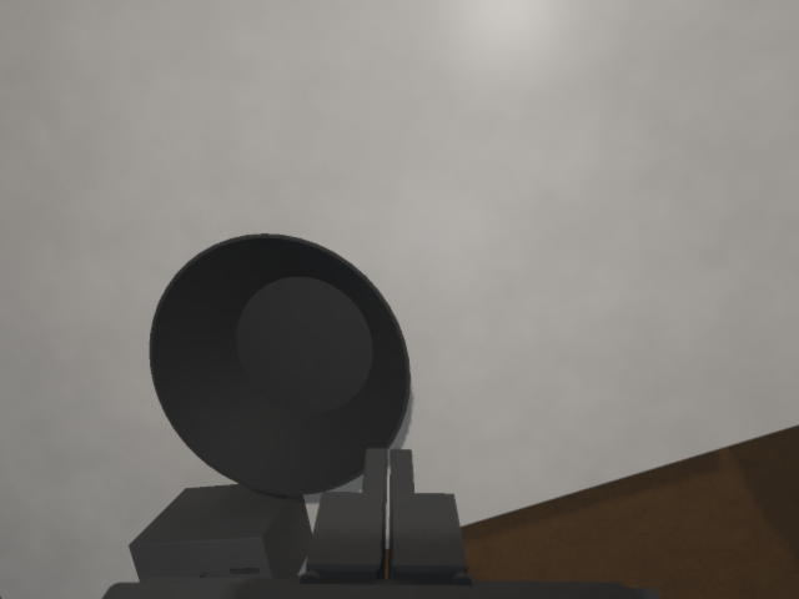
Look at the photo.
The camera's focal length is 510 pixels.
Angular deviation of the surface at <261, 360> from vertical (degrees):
90
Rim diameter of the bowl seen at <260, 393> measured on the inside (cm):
16.7
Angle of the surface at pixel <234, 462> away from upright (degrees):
30
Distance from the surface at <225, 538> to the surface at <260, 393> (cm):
9.9
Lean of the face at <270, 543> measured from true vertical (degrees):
1
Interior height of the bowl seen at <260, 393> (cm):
5.2
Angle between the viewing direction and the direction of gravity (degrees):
15
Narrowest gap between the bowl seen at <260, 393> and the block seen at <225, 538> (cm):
2.4
